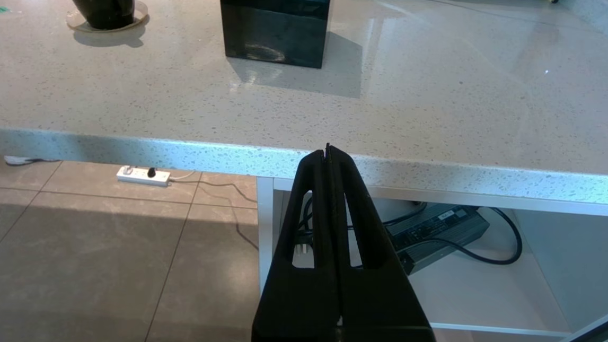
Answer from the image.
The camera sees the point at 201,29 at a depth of 0.473 meters.
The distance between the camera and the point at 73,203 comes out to 1.184 meters.
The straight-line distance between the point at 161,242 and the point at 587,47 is 1.138 meters.
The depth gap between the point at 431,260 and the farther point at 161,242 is 0.506 meters.
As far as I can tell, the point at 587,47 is 0.503 meters from the camera.
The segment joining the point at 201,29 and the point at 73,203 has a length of 1.028 meters.
